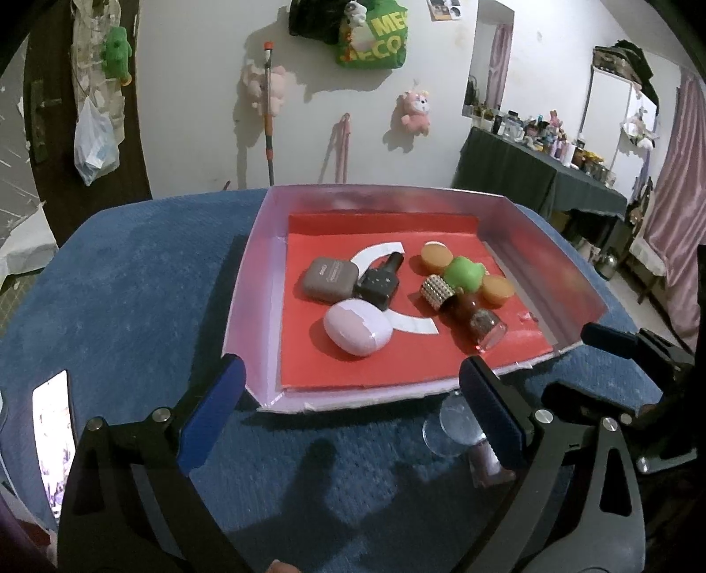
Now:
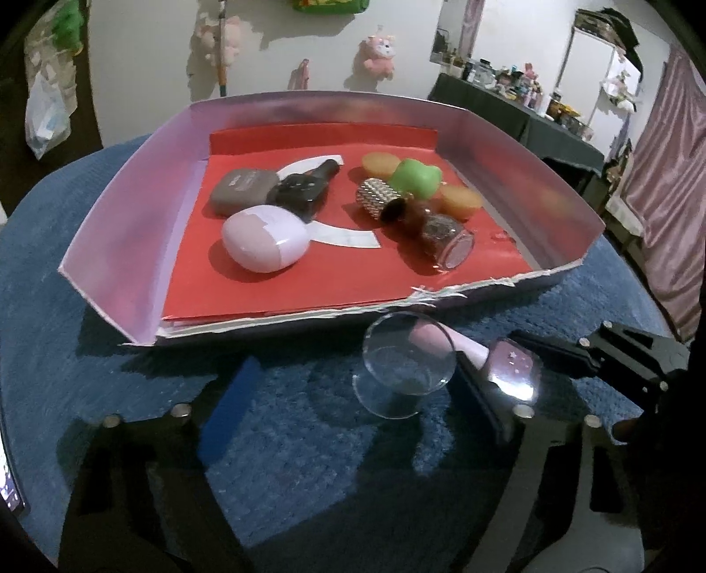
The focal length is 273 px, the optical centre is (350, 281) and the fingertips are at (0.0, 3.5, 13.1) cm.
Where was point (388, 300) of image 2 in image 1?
[446, 375]
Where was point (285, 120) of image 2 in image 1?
[352, 209]
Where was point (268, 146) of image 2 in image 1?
[338, 231]
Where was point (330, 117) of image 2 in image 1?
[390, 207]
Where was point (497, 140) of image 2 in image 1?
[527, 224]
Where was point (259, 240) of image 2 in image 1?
[359, 332]
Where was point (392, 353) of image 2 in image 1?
[451, 413]
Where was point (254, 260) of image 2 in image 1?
[354, 346]
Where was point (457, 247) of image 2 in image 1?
[495, 335]
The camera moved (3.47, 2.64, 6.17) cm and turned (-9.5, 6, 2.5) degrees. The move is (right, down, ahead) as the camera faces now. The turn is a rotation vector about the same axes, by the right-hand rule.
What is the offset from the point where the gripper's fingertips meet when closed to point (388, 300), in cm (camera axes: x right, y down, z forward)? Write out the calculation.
Match in image 1: (446, 375)
Lens distortion: too large to triangulate
Depth by eye ≈ 15.4 cm
Right of the camera = (x - centre x) * depth / focal length = (388 - 350) * 15.4 / 273 = 2.1 cm
Down from the camera = (y - centre y) * depth / focal length = (300 - 281) * 15.4 / 273 = 1.1 cm
Offset = (right, down, depth) - fingertips = (2.1, 1.1, 15.4) - (0.0, 3.5, 13.1) = (2.1, -2.4, 2.3) cm
Is that point where the fingertips would close? no
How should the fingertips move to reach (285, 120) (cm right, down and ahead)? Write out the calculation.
Match in image 1: (352, 209)
Lens distortion: too large to triangulate
Depth by eye ≈ 23.6 cm
Right of the camera ≈ -6.6 cm
Down from the camera ≈ -16.3 cm
Offset = (right, down, depth) - fingertips = (-6.6, -16.3, 23.6) - (0.0, 3.5, 13.1) = (-6.6, -19.8, 10.5) cm
Is that point where the fingertips would close? no
